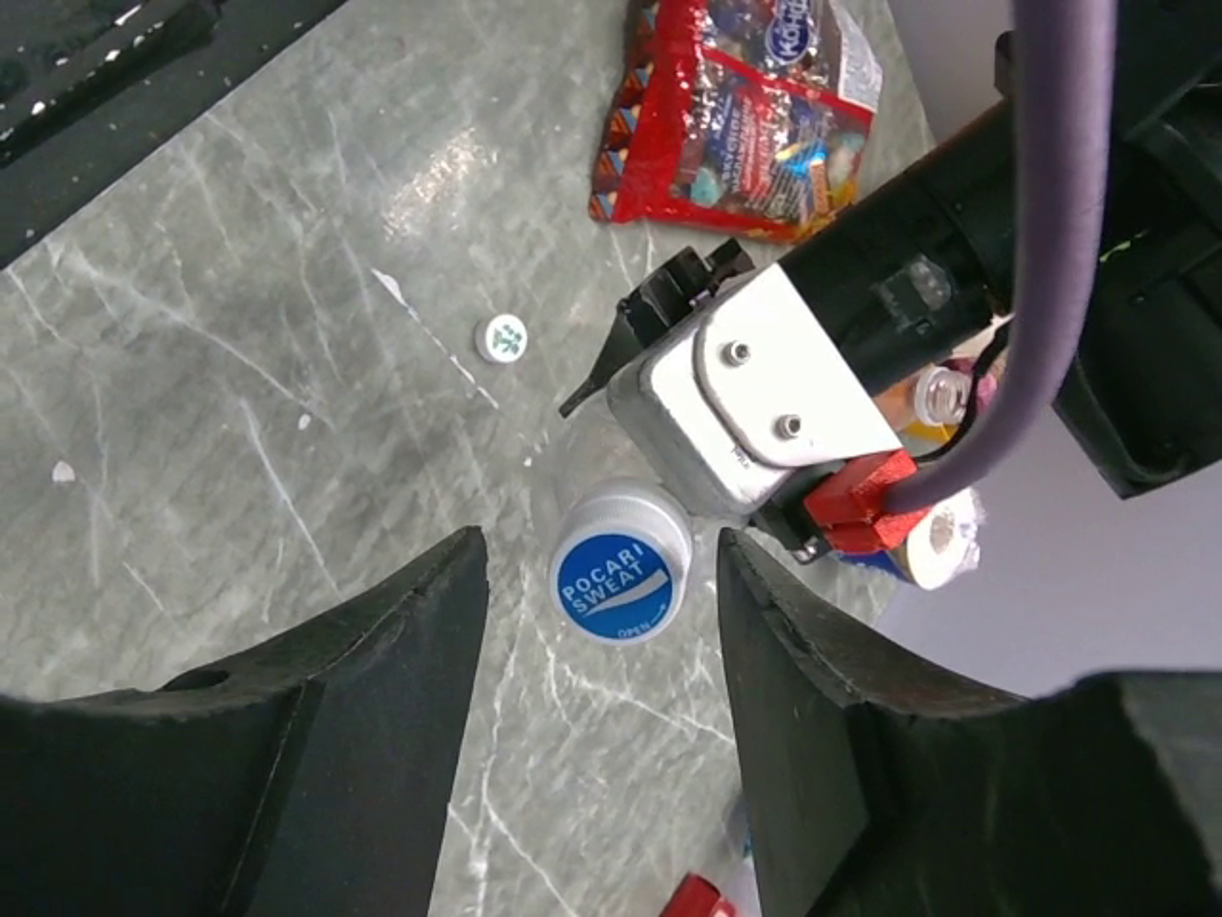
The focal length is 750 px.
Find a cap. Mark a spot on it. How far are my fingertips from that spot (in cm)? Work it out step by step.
Where the fingertips would meet: pixel (598, 547), depth: about 14.9 cm
Cap: pixel (621, 558), depth: about 16.0 cm
Forward = object depth - fingertip depth = 16.0 - 14.9 = 1.1 cm
Right of the fingertips: about 0.5 cm
Down from the fingertips: about 0.4 cm
Straight-line distance = sqrt(forward^2 + right^2 + down^2) = sqrt(1.1^2 + 0.5^2 + 0.4^2) = 1.3 cm
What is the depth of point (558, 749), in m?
0.54
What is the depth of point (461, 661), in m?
0.13
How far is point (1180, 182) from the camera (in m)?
0.18
